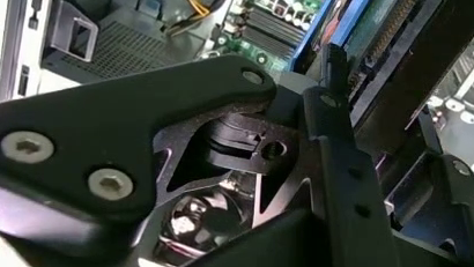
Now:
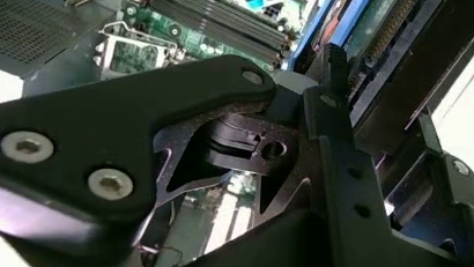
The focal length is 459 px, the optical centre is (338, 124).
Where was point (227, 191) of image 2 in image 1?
hidden
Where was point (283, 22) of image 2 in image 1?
hidden
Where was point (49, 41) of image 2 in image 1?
hidden
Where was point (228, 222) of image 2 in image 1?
hidden
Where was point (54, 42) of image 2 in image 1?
hidden
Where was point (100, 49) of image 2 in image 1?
hidden
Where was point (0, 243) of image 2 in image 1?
on the gripper
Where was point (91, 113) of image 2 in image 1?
on the gripper
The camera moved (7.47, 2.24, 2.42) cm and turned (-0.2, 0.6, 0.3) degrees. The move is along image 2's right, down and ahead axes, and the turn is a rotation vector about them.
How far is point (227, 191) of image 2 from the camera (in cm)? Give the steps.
In image 1: hidden, so can't triangulate
Estimated depth ≈ 54.4 cm
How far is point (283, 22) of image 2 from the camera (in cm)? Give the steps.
In image 1: hidden, so can't triangulate
Estimated depth ≈ 43.1 cm
